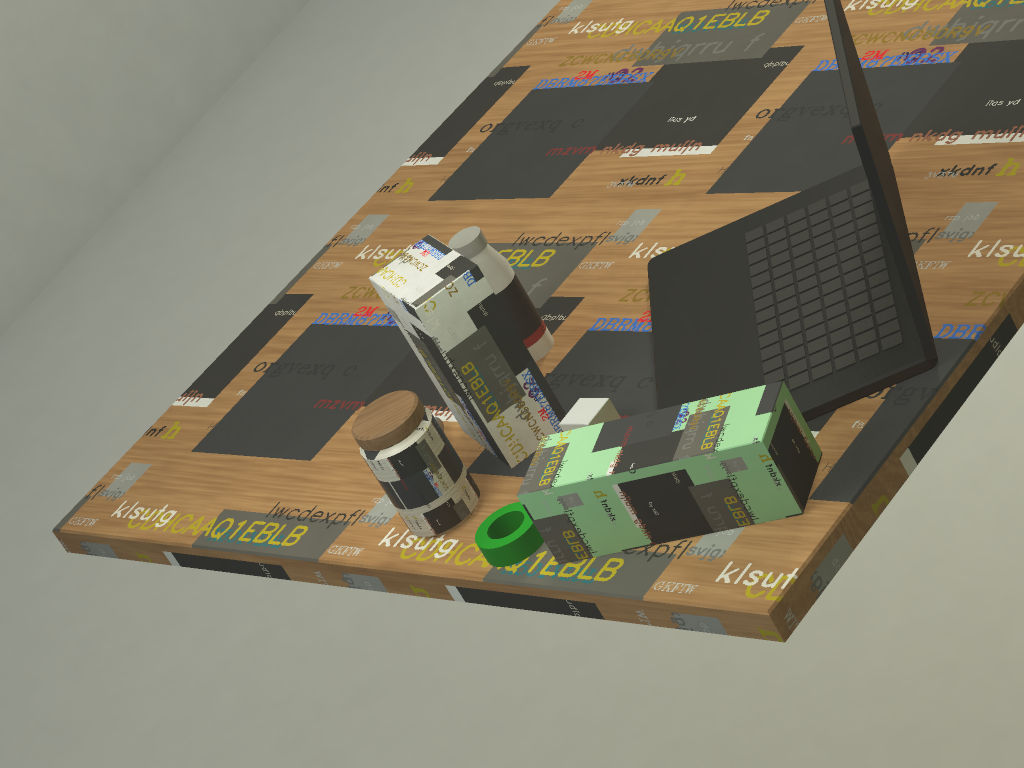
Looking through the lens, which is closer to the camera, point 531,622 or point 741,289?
point 741,289

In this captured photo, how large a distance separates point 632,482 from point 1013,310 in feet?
1.06

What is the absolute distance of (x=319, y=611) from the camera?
3785 millimetres

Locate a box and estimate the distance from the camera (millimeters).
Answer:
(671,474), 2066 millimeters

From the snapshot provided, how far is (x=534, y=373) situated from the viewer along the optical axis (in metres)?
2.29

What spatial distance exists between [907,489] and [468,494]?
3.960 ft

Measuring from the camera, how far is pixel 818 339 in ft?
7.25

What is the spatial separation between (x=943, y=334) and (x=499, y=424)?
0.36 meters

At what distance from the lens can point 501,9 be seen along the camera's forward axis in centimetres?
514.4

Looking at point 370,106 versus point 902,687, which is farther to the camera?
point 370,106

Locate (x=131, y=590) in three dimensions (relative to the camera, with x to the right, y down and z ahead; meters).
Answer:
(-0.538, 0.292, 4.078)

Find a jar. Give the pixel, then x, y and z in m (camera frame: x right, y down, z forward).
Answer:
[415,464], at (-0.075, 0.062, 2.232)

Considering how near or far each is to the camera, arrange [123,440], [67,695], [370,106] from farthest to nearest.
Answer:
1. [370,106]
2. [123,440]
3. [67,695]

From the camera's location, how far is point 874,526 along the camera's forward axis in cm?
333.8

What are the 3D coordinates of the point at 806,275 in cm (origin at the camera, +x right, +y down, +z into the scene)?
(23.4, -8.6, 229.6)

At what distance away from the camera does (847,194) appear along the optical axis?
7.773 ft

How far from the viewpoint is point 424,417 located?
2.24 m

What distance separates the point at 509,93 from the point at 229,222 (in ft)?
6.97

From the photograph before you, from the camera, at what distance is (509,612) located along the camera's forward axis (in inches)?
140.31
